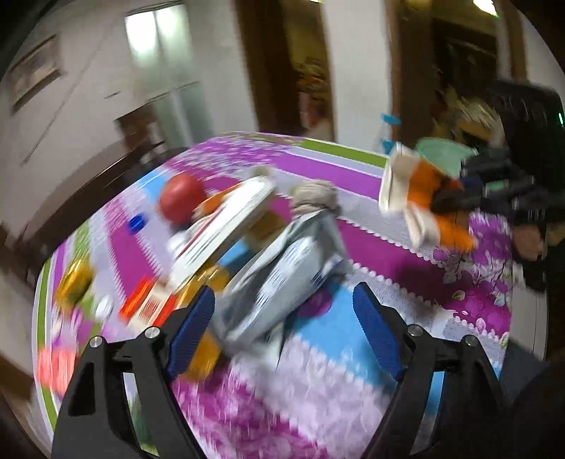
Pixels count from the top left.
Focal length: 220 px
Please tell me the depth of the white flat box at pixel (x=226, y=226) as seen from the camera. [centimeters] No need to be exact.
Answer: 16 centimeters from the camera.
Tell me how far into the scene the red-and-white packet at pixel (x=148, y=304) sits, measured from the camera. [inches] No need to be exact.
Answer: It's roughly 7 inches from the lens.
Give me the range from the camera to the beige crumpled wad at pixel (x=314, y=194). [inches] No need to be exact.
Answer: I'd say 9 inches.
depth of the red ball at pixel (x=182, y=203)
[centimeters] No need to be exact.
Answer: It's 24 centimeters away.
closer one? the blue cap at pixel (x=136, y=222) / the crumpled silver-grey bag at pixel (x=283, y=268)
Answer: It looks like the crumpled silver-grey bag is nearer.
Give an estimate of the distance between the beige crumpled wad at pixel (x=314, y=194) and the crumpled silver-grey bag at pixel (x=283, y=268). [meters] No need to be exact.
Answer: I'd say 0.10 meters.
